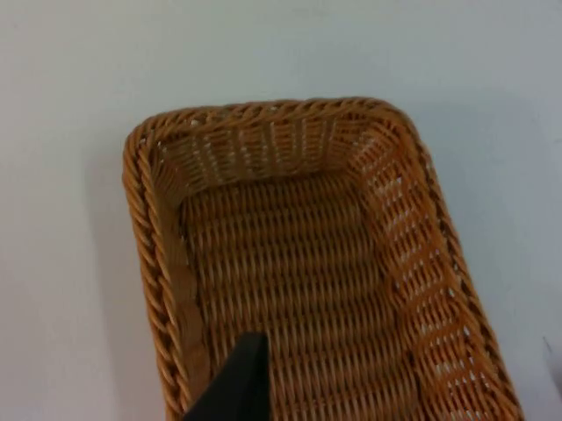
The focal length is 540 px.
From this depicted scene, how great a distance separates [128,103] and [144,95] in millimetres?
14

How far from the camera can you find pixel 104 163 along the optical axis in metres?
0.368

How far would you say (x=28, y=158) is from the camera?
35.8 centimetres

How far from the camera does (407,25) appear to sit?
0.488m

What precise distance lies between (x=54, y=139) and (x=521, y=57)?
0.408 metres

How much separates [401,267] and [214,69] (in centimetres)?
21.0

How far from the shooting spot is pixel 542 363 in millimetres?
375

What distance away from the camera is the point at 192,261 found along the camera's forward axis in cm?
33.6

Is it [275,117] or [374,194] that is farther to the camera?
[374,194]

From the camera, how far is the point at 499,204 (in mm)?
424

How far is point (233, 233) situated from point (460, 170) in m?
0.197

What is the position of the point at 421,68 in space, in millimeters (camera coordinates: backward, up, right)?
(-469, 131, 119)

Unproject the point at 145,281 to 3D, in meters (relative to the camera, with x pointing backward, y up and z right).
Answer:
(-0.276, -0.031, -0.071)

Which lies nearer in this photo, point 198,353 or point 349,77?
point 198,353

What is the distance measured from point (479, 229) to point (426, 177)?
9.5 centimetres

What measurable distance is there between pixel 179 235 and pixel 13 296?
0.333 feet

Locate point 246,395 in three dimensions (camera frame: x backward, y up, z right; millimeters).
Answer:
(-125, -40, -9)

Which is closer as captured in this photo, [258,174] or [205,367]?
[205,367]

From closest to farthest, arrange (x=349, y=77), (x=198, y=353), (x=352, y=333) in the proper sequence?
(x=198, y=353)
(x=352, y=333)
(x=349, y=77)

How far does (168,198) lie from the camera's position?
333 mm

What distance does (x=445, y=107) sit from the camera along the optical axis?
456 millimetres

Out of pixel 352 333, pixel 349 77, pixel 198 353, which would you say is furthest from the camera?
pixel 349 77

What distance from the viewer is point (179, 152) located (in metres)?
0.329
